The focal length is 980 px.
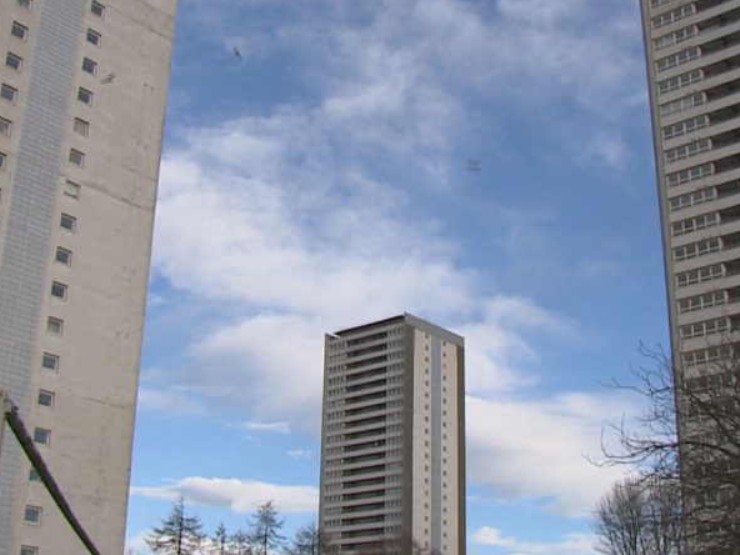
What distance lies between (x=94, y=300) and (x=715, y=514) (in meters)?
49.7

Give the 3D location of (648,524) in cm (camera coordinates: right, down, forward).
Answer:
(809, 719, 2831)

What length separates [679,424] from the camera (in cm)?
2855

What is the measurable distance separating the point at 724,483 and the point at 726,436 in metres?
1.26

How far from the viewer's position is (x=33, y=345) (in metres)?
62.3

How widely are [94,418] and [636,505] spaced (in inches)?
1457

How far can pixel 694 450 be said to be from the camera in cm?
2634

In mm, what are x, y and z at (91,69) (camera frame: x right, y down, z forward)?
(-20009, -14934, 70545)

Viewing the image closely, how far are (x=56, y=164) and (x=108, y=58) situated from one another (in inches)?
389

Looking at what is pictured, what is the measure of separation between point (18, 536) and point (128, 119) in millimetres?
30414

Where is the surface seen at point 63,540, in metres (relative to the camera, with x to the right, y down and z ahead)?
(-19.14, 16.41, 60.27)

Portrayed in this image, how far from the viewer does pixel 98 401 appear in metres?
64.9

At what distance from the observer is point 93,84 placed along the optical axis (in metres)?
70.3

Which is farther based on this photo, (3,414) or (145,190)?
(145,190)

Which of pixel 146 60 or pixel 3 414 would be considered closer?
pixel 3 414

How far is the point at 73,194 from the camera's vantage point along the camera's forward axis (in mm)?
66952

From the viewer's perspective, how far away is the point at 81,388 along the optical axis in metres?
64.1

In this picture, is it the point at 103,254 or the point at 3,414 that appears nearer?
the point at 3,414

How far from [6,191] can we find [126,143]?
10.2m

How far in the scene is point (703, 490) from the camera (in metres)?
25.0

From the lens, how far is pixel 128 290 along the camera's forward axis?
6866cm
